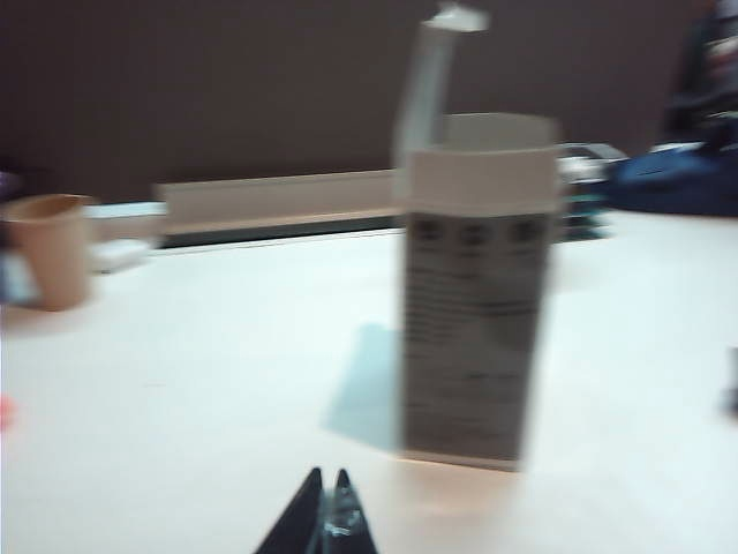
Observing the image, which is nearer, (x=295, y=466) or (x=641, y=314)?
(x=295, y=466)

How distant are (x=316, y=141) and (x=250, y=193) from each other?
0.12m

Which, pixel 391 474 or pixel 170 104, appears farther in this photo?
pixel 170 104

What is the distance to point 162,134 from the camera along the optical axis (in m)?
0.69

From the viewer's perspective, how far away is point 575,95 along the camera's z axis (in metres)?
0.81

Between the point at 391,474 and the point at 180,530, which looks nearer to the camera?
the point at 180,530

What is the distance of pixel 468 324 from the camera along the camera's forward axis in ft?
0.90

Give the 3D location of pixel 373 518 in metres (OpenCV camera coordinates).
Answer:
(-0.003, 0.131, 0.287)

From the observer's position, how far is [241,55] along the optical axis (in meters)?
0.67

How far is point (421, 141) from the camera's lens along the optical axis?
259 mm

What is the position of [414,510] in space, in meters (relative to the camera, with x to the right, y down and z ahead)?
(0.020, 0.129, 0.292)

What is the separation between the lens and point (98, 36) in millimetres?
625

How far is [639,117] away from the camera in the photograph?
850 millimetres

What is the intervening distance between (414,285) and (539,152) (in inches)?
3.45

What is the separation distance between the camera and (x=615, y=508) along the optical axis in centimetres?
29.4

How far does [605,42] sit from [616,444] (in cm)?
65.8

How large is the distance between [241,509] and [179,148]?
0.55 meters
